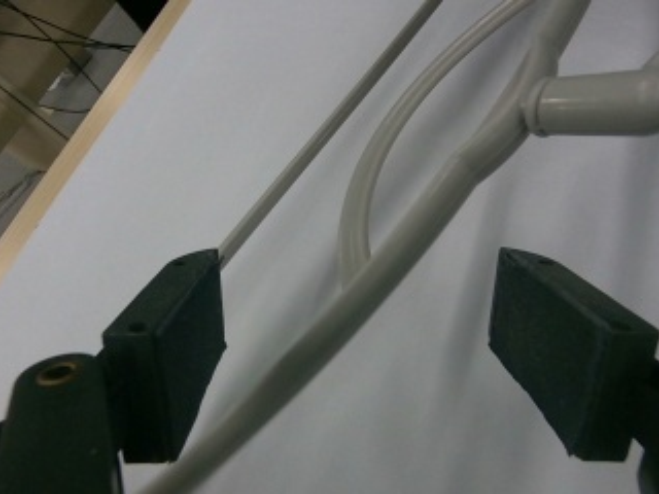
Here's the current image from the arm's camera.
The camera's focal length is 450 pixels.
the surface at column 316, row 159 depth: 26.0 centimetres
sensor-to-surface at column 435, row 97 distance: 24.4 centimetres
the surface at column 540, row 472 camera range: 14.5 centimetres
the surface at column 427, row 418 depth: 16.7 centimetres
farther from lens, the surface at column 56, row 147 or the surface at column 97, row 221: the surface at column 56, row 147
est. distance the surface at column 316, row 159 to the surface at column 44, row 62: 155.9 centimetres
